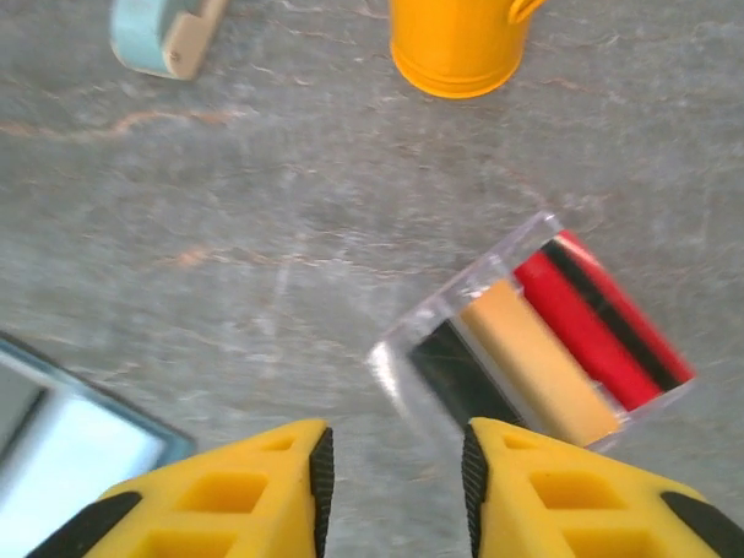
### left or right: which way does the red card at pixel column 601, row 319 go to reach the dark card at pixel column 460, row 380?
left

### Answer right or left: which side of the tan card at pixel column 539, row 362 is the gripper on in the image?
left

